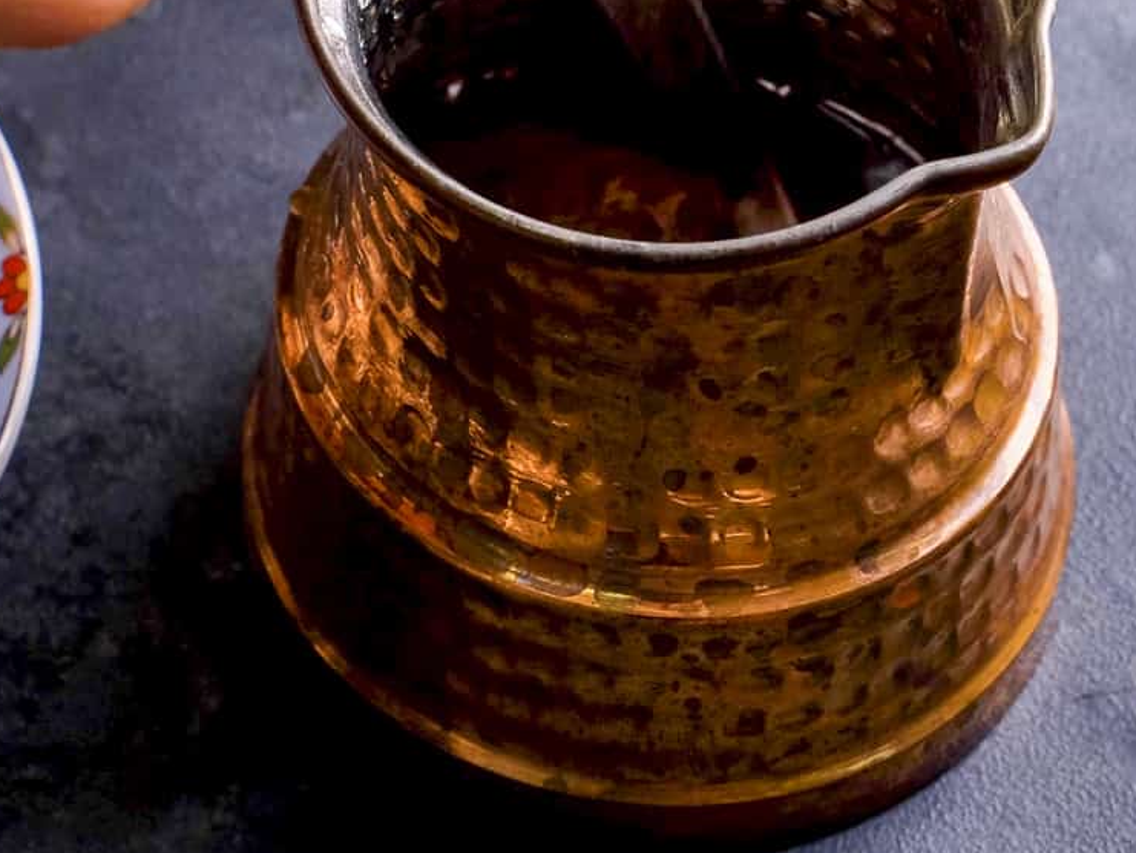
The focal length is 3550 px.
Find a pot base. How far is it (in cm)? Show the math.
Pixel: (678, 668)
Edges: (288, 608), (1046, 602)
Size in pixels = √((1046 - 288)² + (608 - 602)²) = 758 px
Real size ≈ 7.8 cm
Depth = focal length × real size / size in pixels = 3550 × 7.8 / 758 = 36.5 cm
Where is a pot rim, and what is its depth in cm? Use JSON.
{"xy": [744, 246], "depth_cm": 31.4}
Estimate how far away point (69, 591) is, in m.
0.395
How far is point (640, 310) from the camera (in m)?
0.329
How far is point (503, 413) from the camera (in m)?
0.347
